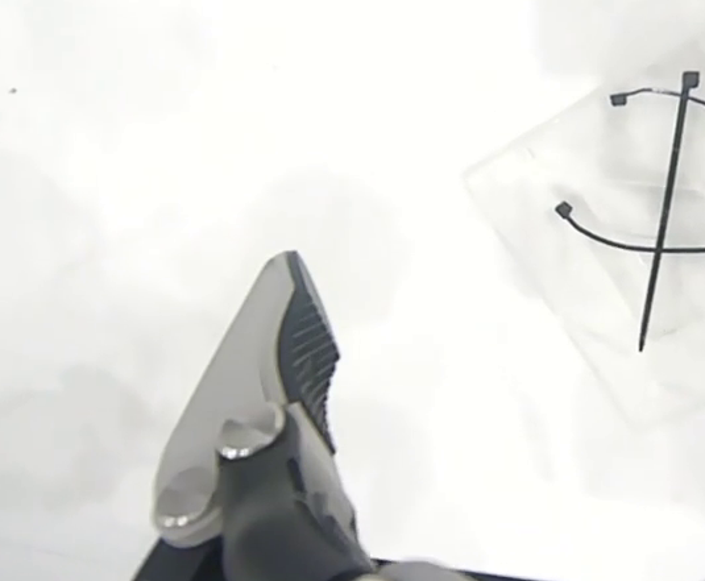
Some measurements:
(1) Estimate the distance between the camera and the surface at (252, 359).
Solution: roughly 11.0 cm
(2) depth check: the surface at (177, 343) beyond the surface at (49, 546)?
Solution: no
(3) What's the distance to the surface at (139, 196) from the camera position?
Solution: roughly 28.3 cm
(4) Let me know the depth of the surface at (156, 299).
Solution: roughly 30.8 cm
